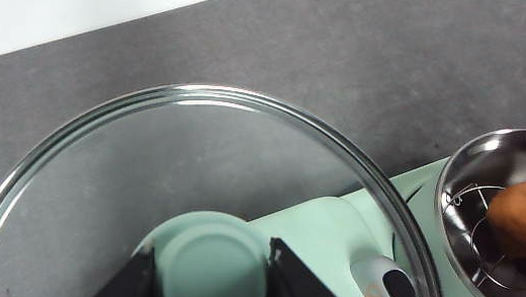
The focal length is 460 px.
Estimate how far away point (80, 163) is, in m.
0.464
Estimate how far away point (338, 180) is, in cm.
44.1
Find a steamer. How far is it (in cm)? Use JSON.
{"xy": [476, 158], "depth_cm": 35.5}
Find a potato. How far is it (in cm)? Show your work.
Location: (512, 219)
Edges: (506, 187), (506, 256)
Size in the image = 256 - 187 = 69 px
Physical size ~ 5.6 cm
Distance = focal length * physical size / size in the image = 460 * 5.6 / 69 = 37.3 cm
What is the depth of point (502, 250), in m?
0.368
